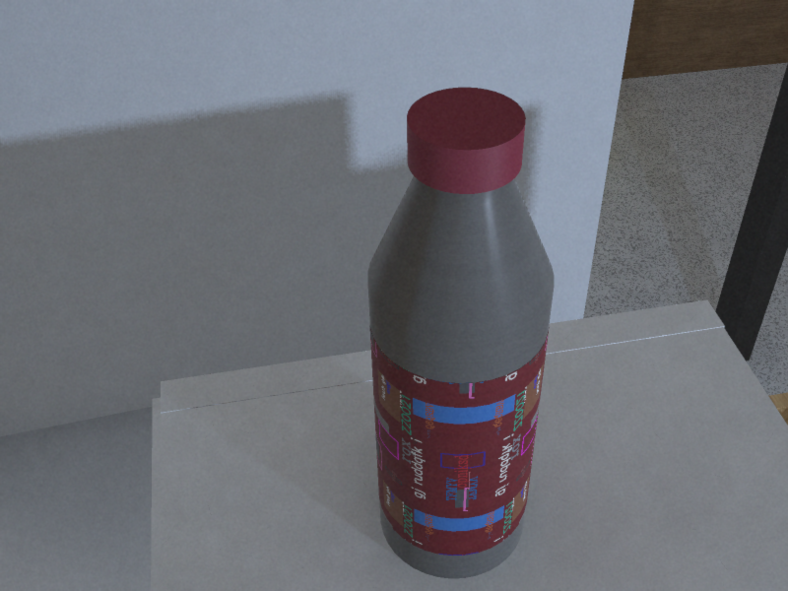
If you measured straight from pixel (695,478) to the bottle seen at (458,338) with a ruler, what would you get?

161 millimeters

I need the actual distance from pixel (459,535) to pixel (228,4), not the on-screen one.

379 millimeters

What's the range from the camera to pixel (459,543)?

314 millimeters

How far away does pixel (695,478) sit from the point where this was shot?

359 millimeters

